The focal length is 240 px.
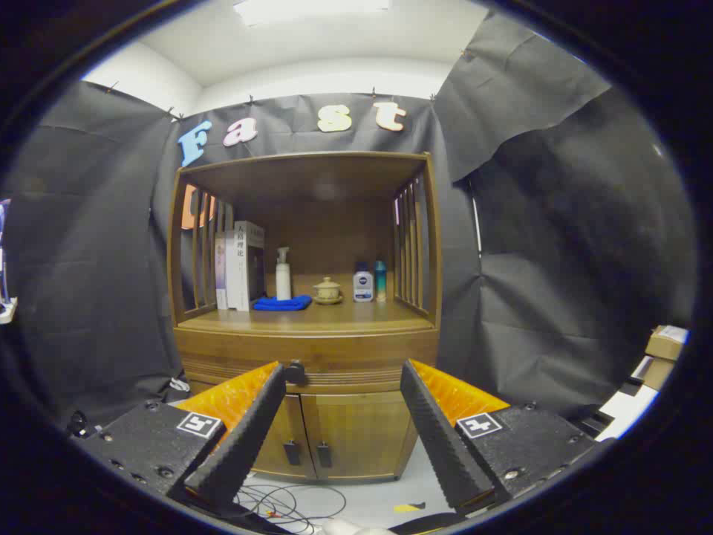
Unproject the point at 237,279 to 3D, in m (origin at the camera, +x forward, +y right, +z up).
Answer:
(0.577, -0.315, -0.034)

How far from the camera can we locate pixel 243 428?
6.4cm

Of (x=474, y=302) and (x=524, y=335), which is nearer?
(x=524, y=335)

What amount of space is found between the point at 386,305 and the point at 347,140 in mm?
1004

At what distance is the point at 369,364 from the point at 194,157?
4.929 feet

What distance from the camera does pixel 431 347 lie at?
409 millimetres

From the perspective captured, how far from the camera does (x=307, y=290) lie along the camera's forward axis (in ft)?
2.460

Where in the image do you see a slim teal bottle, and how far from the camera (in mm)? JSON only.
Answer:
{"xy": [381, 280], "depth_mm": 743}

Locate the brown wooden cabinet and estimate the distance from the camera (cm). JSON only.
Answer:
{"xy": [307, 348], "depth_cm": 39.5}

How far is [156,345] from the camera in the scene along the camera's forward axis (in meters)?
0.934

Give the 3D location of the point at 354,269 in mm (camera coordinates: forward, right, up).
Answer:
(761, -6, -7)

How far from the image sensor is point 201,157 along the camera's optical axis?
102.9 cm

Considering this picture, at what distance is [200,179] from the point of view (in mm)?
435

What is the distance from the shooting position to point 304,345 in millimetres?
395

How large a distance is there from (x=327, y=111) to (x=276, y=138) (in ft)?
1.171

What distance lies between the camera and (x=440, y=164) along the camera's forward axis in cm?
104.8

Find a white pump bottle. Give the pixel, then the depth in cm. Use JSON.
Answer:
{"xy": [284, 273], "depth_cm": 70.1}

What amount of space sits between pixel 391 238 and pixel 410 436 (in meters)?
0.661

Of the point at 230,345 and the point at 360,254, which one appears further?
the point at 360,254

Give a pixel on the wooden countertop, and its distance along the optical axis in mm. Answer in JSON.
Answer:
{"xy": [311, 319], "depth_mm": 509}

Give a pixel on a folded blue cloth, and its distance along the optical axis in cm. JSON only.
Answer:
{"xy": [282, 303], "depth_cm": 60.5}
